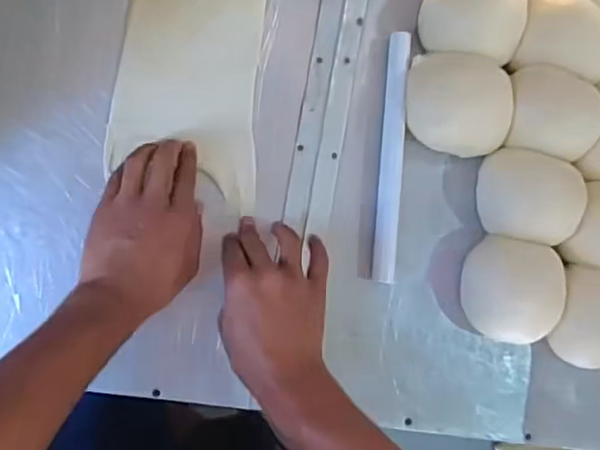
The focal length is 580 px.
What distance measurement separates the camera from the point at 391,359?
59.7 cm

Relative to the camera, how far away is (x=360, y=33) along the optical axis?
1.906ft

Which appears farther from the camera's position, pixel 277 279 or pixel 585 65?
pixel 585 65

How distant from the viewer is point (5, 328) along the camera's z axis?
1.636ft

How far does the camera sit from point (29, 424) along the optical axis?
36.0cm

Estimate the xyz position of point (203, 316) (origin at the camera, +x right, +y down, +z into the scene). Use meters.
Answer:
(-0.089, 0.083, 0.542)

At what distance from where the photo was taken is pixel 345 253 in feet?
1.91

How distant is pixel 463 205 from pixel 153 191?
320 mm

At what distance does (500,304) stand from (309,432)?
282 millimetres

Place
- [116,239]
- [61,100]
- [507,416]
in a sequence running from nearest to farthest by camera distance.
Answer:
1. [116,239]
2. [61,100]
3. [507,416]

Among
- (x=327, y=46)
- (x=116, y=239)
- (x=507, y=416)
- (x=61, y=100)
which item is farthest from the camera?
(x=507, y=416)

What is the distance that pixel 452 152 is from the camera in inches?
23.42

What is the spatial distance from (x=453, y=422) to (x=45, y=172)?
0.47m

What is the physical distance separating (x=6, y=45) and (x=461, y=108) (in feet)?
1.42

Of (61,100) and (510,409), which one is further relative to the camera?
(510,409)

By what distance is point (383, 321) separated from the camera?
1.947ft

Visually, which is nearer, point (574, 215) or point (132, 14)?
point (132, 14)

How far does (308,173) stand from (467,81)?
0.19m

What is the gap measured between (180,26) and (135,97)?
0.08 meters

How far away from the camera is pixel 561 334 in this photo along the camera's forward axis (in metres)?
0.64

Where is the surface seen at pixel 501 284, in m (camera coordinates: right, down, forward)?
(0.208, 0.059, 0.614)

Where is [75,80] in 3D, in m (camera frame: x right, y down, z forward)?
(-0.205, -0.131, 0.512)

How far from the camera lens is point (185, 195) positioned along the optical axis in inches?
19.56
